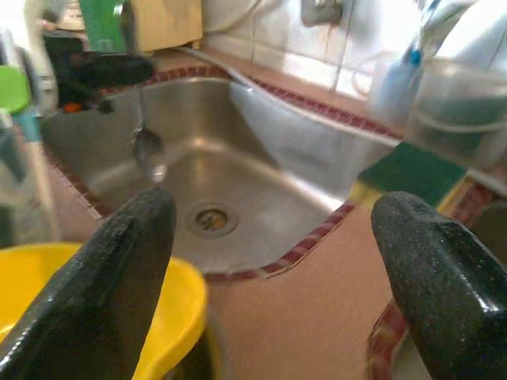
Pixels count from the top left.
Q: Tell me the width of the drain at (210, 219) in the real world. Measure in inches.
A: 3.1 inches.
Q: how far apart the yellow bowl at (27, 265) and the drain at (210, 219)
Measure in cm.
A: 36.3 centimetres.
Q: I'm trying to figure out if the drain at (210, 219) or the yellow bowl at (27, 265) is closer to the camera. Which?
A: The yellow bowl.
